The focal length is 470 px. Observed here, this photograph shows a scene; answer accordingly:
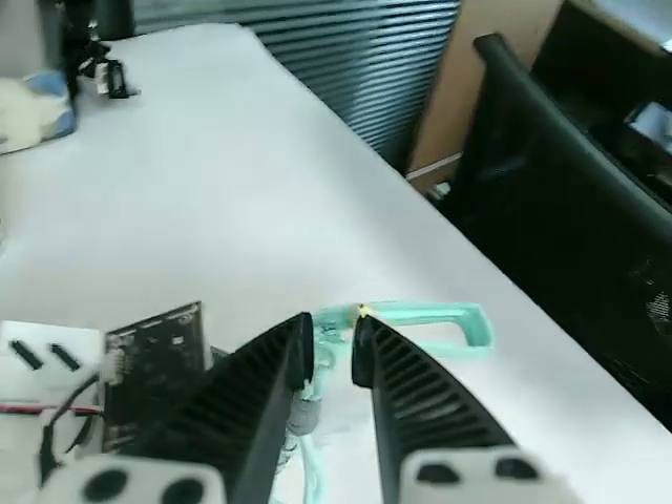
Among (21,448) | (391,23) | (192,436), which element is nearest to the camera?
(192,436)

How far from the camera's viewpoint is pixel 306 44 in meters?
0.91

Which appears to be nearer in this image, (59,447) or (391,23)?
(59,447)

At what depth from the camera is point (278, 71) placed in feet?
2.31

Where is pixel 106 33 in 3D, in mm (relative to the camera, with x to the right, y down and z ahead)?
(-334, -304, 657)

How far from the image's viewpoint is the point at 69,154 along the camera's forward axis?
510 millimetres

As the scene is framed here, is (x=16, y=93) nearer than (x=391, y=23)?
Yes

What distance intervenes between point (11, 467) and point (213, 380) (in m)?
0.32

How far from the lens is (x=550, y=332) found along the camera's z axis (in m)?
0.52

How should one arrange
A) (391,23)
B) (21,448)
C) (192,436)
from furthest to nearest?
(391,23) → (21,448) → (192,436)

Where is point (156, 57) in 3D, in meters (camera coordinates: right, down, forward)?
(-0.262, -0.268, 0.652)

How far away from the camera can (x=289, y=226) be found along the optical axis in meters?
0.52

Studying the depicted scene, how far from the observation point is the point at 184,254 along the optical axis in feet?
1.53

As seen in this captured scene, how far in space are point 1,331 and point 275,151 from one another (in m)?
0.34

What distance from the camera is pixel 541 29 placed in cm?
108.1

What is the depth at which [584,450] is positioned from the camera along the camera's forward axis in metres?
0.44

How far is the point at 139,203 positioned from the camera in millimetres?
492

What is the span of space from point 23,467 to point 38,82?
37.0 cm

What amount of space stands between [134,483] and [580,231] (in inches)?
21.41

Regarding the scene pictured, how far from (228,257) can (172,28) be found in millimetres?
432

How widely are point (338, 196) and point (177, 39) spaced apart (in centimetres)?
36.1

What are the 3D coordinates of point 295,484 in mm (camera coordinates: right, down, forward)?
(-40, 176, 361)

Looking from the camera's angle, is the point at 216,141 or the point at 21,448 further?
the point at 216,141
